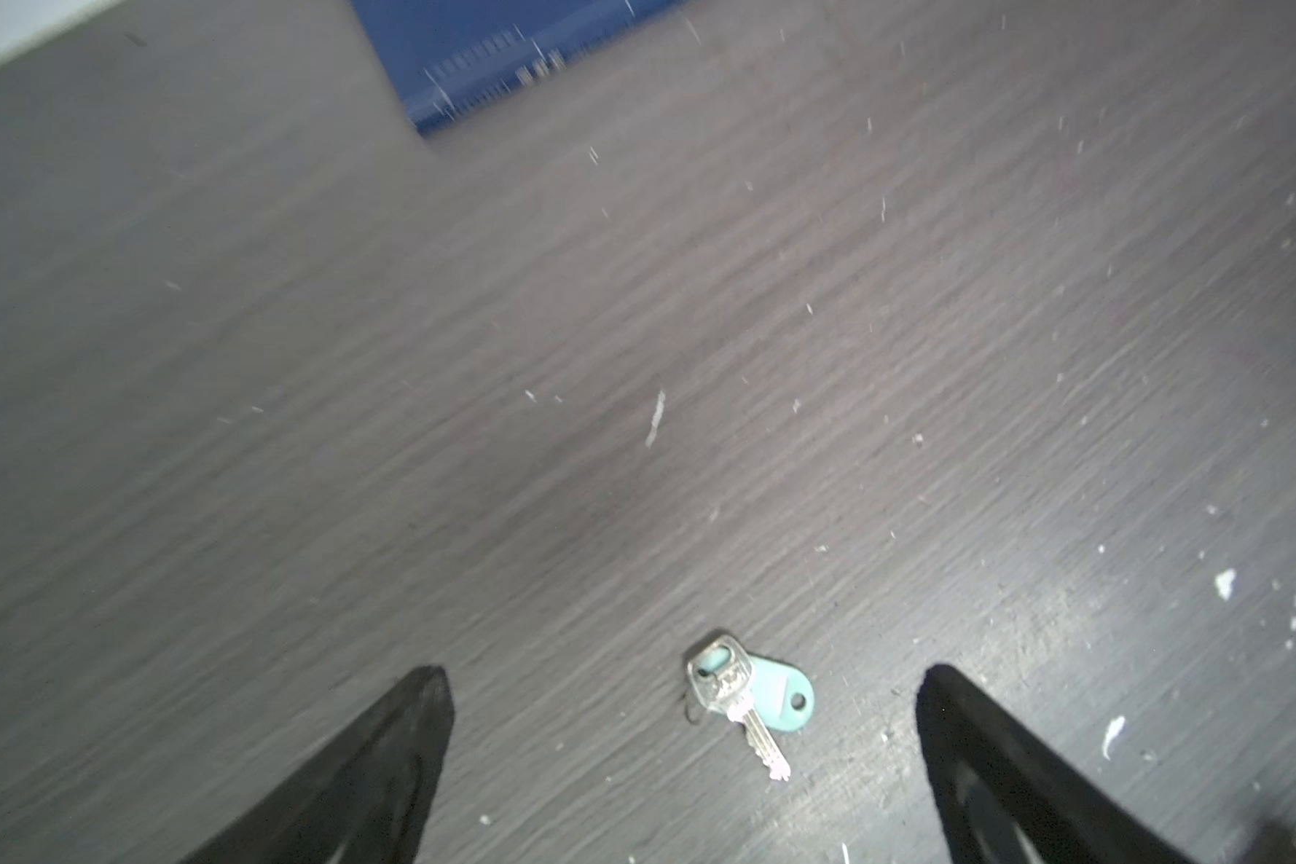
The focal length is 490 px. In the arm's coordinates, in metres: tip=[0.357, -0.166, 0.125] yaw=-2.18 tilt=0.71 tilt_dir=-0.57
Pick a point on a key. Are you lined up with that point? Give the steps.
Key: pixel (748, 704)
Going straight down, the gripper lands at: (682, 621)
Error right in the image ≈ 0.026 m
Error up in the image ≈ -0.030 m
Image right, in the arm's axes = (cos(yaw), sin(yaw)) = (cos(-2.18), sin(-2.18)) = (-0.572, -0.820)
Image up, in the arm's axes = (-sin(yaw), cos(yaw)) = (0.820, -0.572)
Move = error right * image right + error up * image up = 0.026 * (-0.572, -0.820) + (-0.030) * (0.820, -0.572) = (-0.039, -0.004) m
Target = tip + move = (0.357, -0.166) + (-0.039, -0.004) = (0.318, -0.170) m
Length of the move = sqrt((-0.039)^2 + (-0.004)^2) = 0.039 m
Lined up (within 0.02 m)? 0.039 >= 0.02, so no
